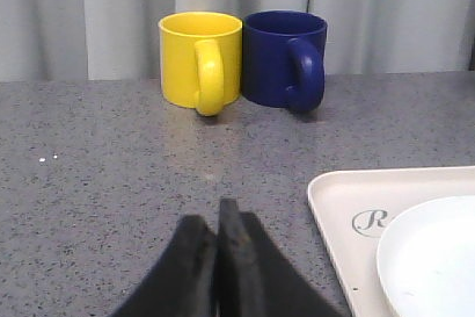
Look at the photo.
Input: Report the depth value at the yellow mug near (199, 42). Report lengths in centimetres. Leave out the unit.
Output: 56.5
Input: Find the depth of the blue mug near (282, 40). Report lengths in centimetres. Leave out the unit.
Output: 56.8
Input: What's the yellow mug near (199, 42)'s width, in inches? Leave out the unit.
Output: 3.3
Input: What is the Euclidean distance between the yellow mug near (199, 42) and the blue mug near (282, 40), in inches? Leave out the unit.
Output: 3.2
